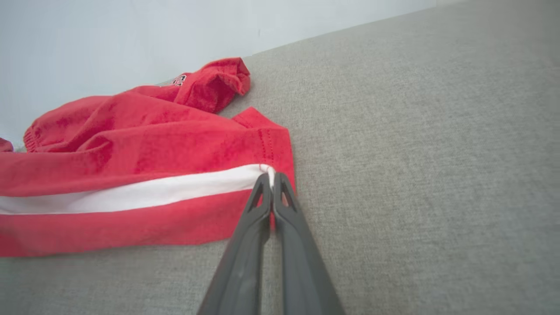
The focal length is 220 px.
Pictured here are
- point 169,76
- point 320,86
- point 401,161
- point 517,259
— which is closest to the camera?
point 517,259

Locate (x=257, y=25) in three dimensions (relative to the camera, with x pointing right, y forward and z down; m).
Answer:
(-0.055, 0.507, -0.354)

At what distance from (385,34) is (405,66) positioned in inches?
3.62

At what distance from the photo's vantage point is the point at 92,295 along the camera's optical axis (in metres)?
0.130

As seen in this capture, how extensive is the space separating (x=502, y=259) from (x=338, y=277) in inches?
2.86

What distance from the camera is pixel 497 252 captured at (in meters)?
0.094

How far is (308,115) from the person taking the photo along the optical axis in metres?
0.184

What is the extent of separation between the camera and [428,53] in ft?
0.656

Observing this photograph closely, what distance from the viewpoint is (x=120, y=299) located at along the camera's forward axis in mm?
124

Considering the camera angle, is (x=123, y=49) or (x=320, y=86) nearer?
(x=320, y=86)

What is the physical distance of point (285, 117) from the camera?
19.0cm

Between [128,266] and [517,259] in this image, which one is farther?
[128,266]

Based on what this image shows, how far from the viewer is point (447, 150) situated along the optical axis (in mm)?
130

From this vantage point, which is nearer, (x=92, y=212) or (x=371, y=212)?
(x=371, y=212)

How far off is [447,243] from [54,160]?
0.272 meters

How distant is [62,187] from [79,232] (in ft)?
0.132

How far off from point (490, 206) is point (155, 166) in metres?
0.209

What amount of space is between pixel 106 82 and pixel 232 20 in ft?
1.432

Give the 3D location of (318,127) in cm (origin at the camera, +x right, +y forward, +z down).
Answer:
(3.0, 17.2, -3.8)

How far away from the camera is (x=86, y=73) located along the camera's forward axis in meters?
0.612

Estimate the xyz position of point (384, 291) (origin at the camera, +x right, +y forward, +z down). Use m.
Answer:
(0.047, 0.097, 0.053)

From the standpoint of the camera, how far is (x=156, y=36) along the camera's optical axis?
537 millimetres

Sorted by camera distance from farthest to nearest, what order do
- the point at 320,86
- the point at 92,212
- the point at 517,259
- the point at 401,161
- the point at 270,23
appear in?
the point at 270,23 → the point at 320,86 → the point at 92,212 → the point at 401,161 → the point at 517,259
